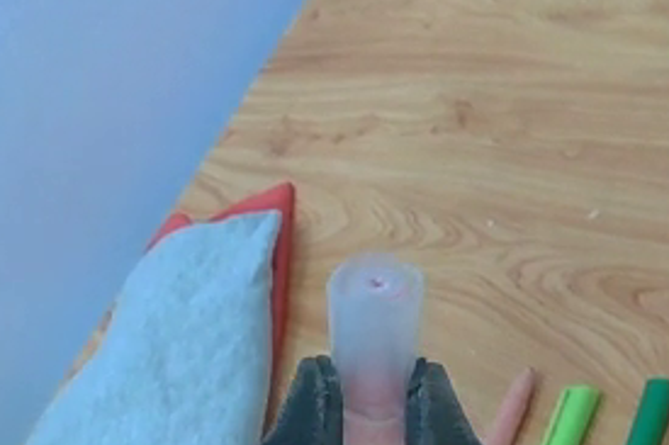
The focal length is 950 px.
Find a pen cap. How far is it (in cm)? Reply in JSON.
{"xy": [375, 293], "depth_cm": 12.8}
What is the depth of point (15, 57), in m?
0.740
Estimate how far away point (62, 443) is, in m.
0.578
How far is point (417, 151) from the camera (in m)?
0.579
